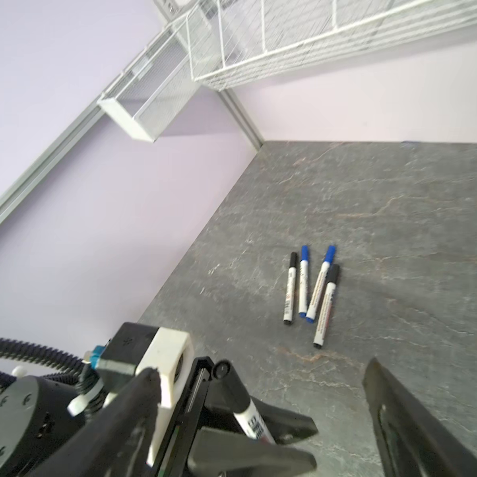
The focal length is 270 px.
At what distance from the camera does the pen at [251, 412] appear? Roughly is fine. 17 cm or so.
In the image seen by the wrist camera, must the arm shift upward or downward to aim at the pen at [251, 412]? Needs to go down.
